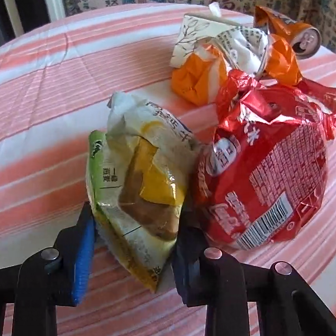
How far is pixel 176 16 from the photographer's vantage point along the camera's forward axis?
1.047 ft

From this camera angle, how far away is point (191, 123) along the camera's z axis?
0.192 meters

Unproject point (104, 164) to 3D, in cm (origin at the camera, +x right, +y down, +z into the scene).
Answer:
(-3.0, -0.2, 10.9)

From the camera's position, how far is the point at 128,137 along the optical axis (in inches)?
4.38

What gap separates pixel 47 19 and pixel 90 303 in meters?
0.827

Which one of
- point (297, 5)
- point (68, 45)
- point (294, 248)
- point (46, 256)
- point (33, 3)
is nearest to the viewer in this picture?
point (46, 256)

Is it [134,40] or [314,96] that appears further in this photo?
[134,40]

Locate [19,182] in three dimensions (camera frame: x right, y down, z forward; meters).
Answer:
(-0.108, 0.013, 0.149)

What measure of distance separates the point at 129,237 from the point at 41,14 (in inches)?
32.18

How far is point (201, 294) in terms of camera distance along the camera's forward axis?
71mm

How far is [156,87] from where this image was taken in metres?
0.215

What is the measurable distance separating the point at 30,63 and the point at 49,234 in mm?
218

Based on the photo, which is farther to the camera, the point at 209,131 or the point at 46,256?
the point at 209,131

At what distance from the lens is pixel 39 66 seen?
0.228 m

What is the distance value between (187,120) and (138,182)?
0.347 feet

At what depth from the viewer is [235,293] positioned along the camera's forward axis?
6.4cm

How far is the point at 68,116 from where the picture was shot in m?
0.188
